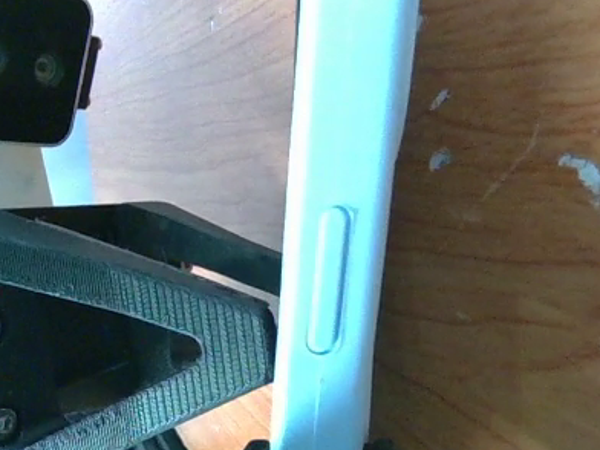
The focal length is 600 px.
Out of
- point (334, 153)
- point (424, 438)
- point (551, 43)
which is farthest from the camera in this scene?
point (424, 438)

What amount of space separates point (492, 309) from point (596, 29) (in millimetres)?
49

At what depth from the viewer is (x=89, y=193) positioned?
0.587 meters

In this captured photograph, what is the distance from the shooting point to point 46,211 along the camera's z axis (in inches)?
6.25

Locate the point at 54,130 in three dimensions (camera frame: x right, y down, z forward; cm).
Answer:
(-7.0, -2.7, 17.3)

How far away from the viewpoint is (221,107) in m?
0.224

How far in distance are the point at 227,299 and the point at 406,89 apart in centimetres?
6.3

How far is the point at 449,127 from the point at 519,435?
57mm

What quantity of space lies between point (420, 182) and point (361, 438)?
61 millimetres

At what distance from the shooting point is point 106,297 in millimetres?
120

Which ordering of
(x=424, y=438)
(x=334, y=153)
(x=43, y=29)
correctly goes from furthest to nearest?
1. (x=43, y=29)
2. (x=424, y=438)
3. (x=334, y=153)

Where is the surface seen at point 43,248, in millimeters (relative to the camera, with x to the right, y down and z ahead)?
(-52, 5, 122)

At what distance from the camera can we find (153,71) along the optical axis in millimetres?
307

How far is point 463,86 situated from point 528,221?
2.8 centimetres

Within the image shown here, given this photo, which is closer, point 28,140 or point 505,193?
point 505,193

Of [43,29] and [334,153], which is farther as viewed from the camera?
[43,29]

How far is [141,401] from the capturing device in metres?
0.122

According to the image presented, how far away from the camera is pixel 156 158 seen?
0.323m

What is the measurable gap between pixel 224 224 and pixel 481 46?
14.8cm

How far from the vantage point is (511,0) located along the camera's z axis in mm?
96

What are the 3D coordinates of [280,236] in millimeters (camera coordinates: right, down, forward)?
(-6, 4, 187)

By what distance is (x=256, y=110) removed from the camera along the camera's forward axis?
7.67 inches

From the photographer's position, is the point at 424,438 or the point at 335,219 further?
the point at 424,438
